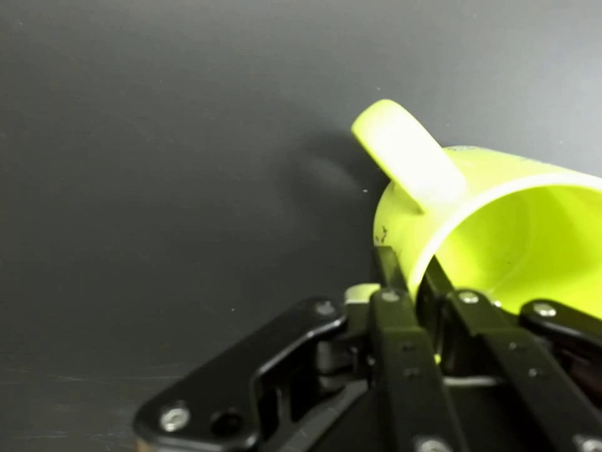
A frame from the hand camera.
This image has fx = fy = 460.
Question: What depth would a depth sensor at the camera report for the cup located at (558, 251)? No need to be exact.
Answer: In this image, the depth of the cup located at (558, 251) is roughly 0.20 m.

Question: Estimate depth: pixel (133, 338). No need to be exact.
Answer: The photo places pixel (133, 338) at a depth of 0.26 m.

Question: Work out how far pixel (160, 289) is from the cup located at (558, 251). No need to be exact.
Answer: The distance of pixel (160, 289) from the cup located at (558, 251) is about 0.20 m.

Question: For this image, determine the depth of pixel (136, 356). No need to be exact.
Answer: The distance from the camera to pixel (136, 356) is 0.26 m.

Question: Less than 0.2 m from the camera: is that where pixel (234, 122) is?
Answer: Nope

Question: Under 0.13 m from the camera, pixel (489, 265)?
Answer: Nope

